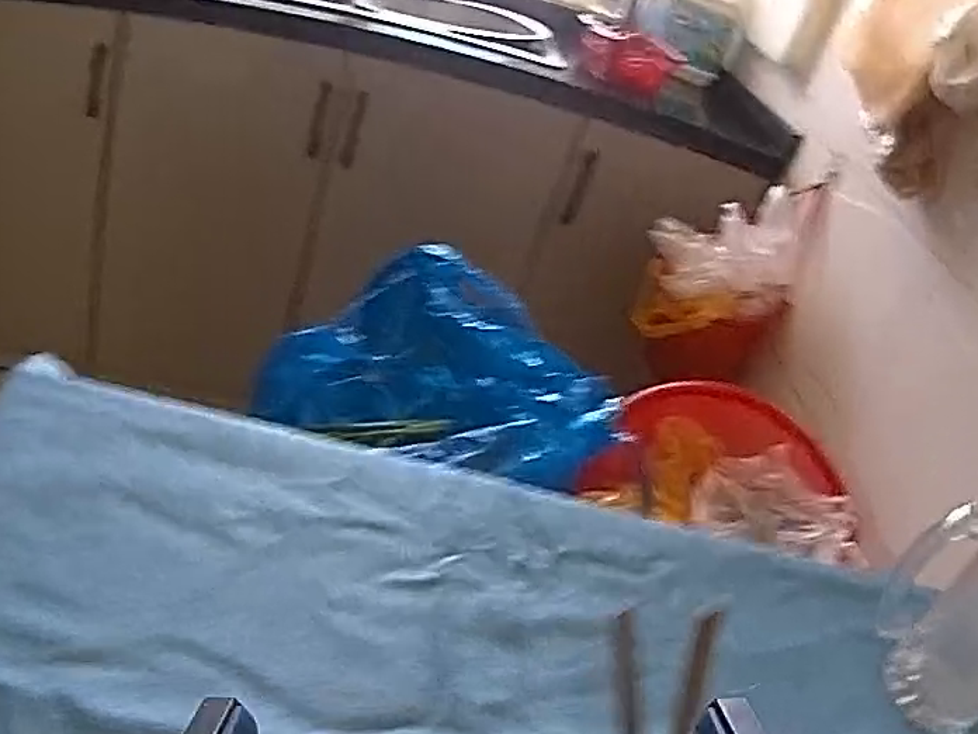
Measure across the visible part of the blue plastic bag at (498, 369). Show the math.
Physical size ≈ 30.2 cm
Edges: (322, 325), (617, 399)
Size in pixels = √((617 − 322)² + (399 − 325)²) = 304 px
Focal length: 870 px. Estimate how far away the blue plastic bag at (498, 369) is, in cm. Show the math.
Distance from the camera = focal length × physical size / size in pixels = 870 × 30.2 / 304 = 86.4 cm
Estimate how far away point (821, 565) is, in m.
0.599
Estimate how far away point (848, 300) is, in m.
1.058
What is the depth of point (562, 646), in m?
0.465
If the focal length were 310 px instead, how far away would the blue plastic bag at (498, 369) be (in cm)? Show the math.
Distance from the camera = focal length × physical size / size in pixels = 310 × 30.2 / 304 = 30.8 cm
